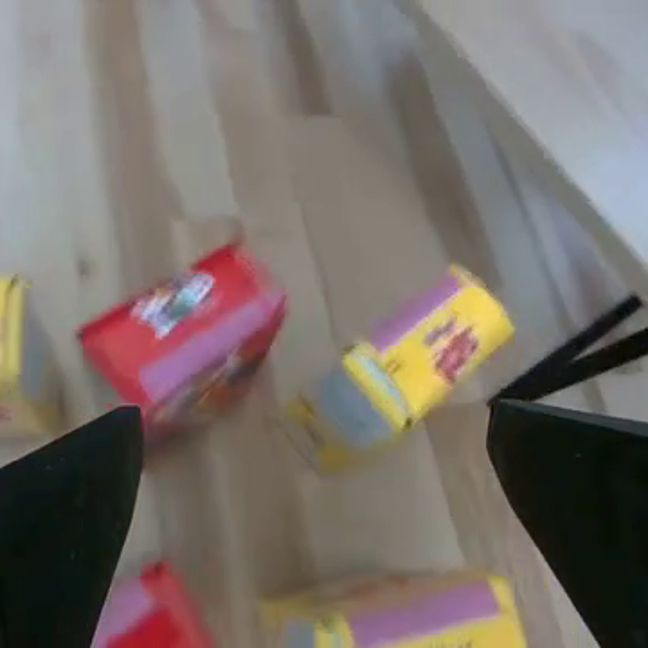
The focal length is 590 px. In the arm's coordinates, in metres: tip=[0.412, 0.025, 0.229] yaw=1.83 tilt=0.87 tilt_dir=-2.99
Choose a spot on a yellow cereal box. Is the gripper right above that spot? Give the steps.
Yellow cereal box: at (393, 378)
Where the gripper would land: (227, 577)
Error right in the image ≈ 0.054 m
Error up in the image ≈ 0.058 m
Image right, in the arm's axes = (cos(yaw), sin(yaw)) = (cos(1.83), sin(1.83)) = (-0.256, 0.967)
Image up, in the arm's axes = (-sin(yaw), cos(yaw)) = (-0.967, -0.256)
Move = error right · image right + error up · image up = 0.054 · (-0.256, 0.967) + 0.058 · (-0.967, -0.256) = (-0.070, 0.037) m
New position = tip + move = (0.412, 0.025) + (-0.070, 0.037) = (0.342, 0.062) m
Length of the move = √((-0.070)² + 0.037²) = 0.079 m
Lined up (within 0.02 m)? 0.079 ≥ 0.02, so no
